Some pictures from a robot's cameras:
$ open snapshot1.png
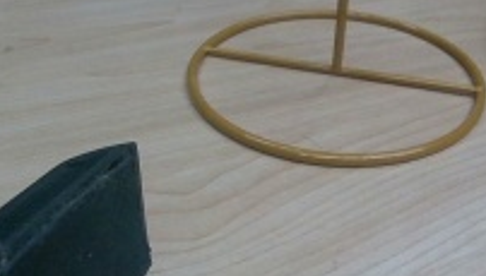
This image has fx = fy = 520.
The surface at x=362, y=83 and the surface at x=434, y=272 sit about 13.2 cm from each other.
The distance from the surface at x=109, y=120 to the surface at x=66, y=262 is 18.9 cm.
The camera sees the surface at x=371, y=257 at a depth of 17.9 cm.
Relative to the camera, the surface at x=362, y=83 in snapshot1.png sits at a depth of 27.8 cm.
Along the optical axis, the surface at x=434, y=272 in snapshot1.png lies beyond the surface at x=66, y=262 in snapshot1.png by 9.7 cm.
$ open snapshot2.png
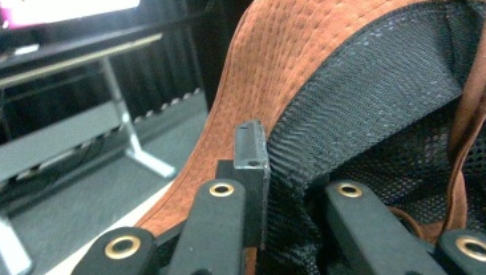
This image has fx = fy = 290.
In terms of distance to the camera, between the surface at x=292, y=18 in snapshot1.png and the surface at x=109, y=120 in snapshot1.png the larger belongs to the surface at x=292, y=18 in snapshot1.png.
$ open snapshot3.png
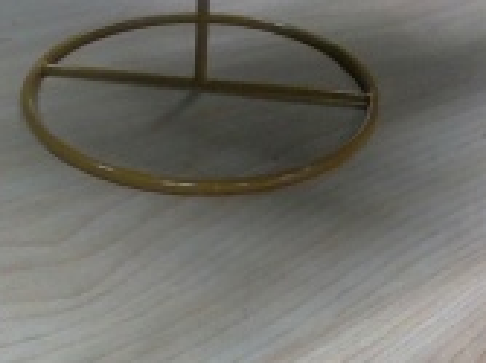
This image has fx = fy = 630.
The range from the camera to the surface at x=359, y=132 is 26.2 cm.
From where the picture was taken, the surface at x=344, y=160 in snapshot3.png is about 25.0 cm away.
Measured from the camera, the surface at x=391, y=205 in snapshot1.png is 20.0 cm away.
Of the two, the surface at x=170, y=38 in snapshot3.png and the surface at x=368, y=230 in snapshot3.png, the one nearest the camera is the surface at x=368, y=230 in snapshot3.png.
